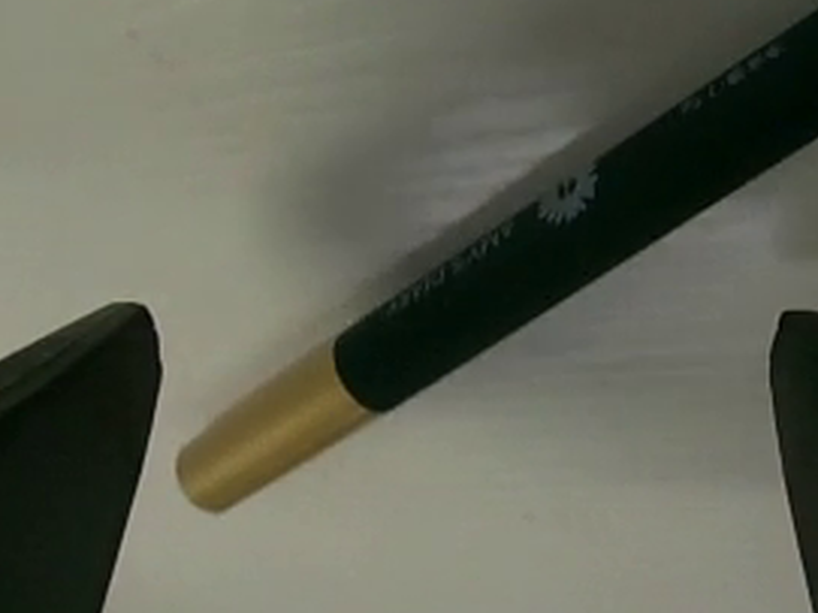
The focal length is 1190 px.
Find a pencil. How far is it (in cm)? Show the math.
Pixel: (556, 240)
Opposite edges: (526, 210), (579, 290)
Size in the image = √((579 - 526)² + (290 - 210)²) = 96 px
Real size ≈ 1.3 cm
Distance from the camera = focal length · real size / size in the image = 1190 · 1.3 / 96 = 16.1 cm
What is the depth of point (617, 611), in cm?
19.8
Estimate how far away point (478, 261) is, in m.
0.160
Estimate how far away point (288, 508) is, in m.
0.201
